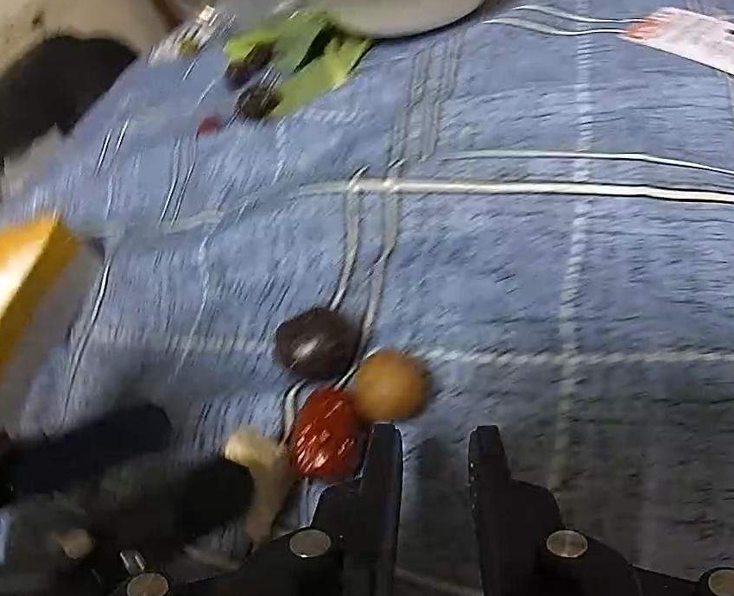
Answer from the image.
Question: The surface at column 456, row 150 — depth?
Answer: That's 22.1 cm.

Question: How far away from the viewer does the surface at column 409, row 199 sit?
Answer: Its depth is about 21.1 cm.

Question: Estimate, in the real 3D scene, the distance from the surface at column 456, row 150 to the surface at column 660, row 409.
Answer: roughly 14.2 cm

